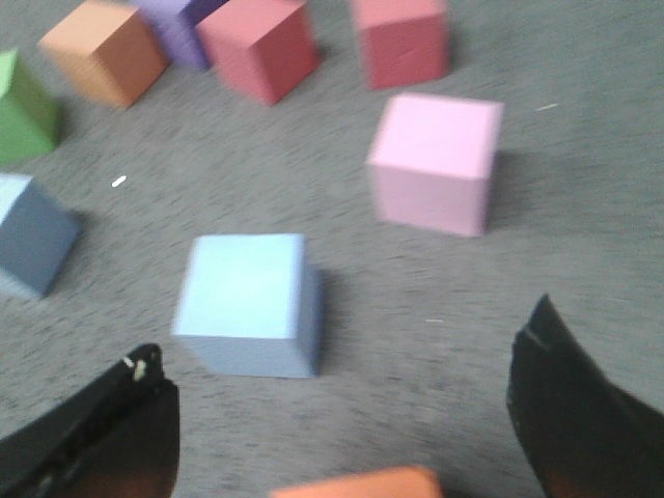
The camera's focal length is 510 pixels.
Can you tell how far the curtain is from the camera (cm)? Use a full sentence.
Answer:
I'd need a view that shows the curtain, and this one doesn't.
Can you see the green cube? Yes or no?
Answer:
Yes
